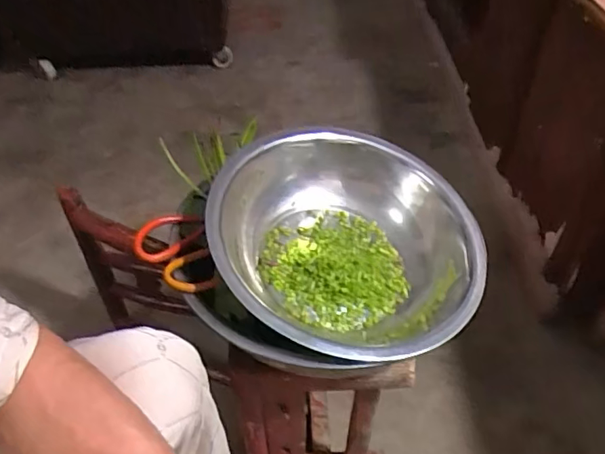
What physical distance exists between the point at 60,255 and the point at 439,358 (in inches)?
34.64

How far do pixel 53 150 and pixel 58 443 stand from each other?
4.088 feet

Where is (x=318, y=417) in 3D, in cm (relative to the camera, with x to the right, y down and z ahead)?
(2.7, 31.1, 85.3)

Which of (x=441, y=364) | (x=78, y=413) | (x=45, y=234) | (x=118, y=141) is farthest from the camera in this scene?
(x=118, y=141)

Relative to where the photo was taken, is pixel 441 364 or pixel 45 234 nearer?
pixel 441 364

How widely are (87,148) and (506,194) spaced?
106.1cm

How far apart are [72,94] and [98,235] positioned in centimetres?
89.8

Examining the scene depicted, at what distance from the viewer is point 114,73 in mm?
1473

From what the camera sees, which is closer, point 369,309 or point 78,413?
point 78,413

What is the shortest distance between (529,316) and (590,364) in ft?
0.41

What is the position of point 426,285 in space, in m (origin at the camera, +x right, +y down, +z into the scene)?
(0.135, 0.064, 0.568)

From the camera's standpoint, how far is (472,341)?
92.0 centimetres

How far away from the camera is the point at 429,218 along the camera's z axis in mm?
584

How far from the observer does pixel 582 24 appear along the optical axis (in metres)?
0.76

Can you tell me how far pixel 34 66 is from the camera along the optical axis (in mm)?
1457

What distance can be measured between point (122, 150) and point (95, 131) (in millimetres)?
101

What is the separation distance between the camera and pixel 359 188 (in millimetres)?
624

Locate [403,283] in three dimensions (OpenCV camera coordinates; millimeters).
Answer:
(118, 66, 608)

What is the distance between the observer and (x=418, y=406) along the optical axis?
872 mm

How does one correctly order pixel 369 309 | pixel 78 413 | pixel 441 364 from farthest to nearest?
pixel 441 364, pixel 369 309, pixel 78 413

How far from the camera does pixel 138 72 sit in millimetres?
1484

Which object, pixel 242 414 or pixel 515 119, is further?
pixel 515 119

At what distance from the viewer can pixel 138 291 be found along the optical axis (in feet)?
2.88
